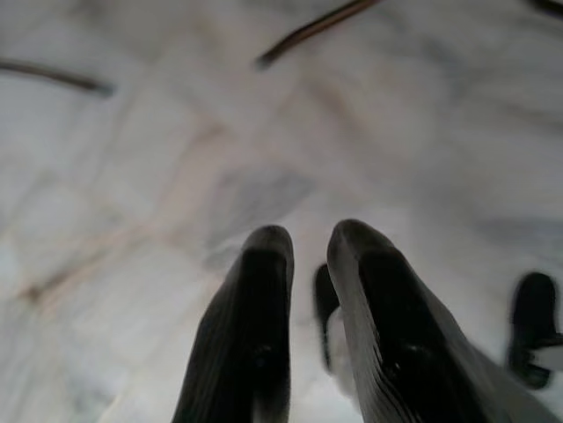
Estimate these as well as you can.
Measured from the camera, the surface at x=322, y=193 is 0.69 m away.
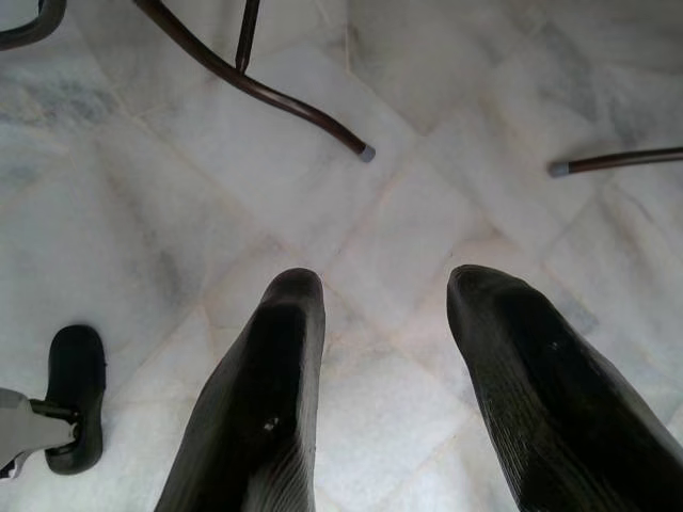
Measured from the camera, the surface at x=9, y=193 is 0.64 m away.
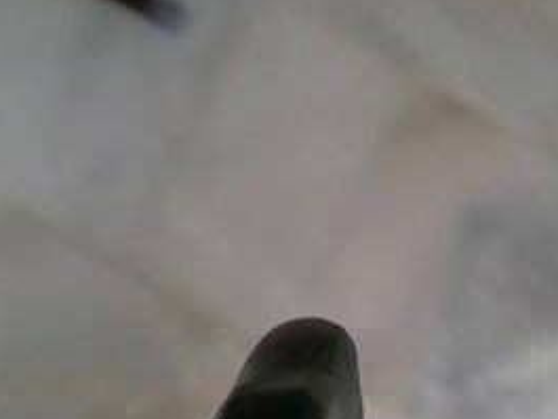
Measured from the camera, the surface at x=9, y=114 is 0.79 m away.
